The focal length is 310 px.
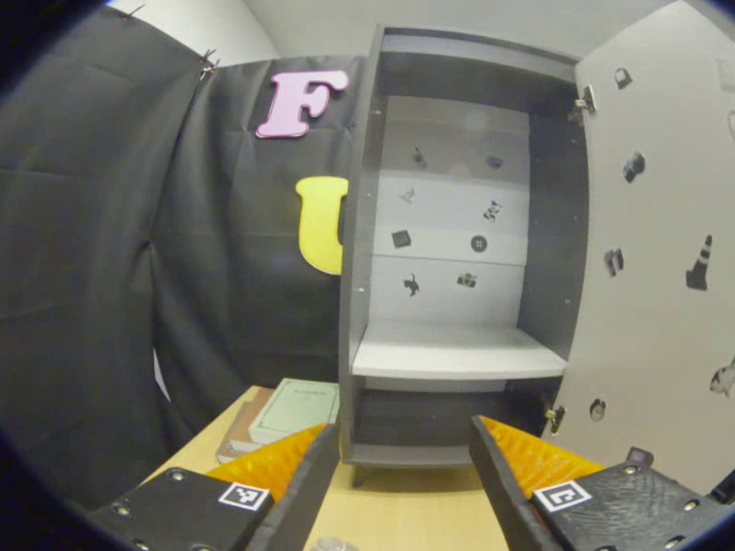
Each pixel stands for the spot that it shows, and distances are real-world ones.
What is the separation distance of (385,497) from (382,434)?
17.8 cm

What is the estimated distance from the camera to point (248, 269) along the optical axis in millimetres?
911

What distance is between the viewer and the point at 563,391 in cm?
40.0

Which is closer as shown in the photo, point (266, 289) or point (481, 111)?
point (481, 111)

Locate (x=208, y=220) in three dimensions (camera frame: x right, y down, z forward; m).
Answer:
(-0.535, -0.203, 0.907)

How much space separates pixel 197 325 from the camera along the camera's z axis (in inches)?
37.11

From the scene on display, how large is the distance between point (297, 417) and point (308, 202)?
67.2 cm

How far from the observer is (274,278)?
2.982ft

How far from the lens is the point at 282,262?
0.904 m

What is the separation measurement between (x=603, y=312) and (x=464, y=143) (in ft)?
1.833

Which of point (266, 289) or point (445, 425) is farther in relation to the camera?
point (266, 289)

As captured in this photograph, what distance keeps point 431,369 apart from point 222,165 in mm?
956

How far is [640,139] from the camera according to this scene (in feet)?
0.758

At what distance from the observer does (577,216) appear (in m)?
0.433

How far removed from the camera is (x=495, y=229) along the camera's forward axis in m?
0.680

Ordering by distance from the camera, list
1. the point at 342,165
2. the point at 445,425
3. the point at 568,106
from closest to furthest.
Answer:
1. the point at 568,106
2. the point at 445,425
3. the point at 342,165

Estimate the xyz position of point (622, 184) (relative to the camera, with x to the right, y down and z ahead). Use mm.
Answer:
(338, -142, 288)
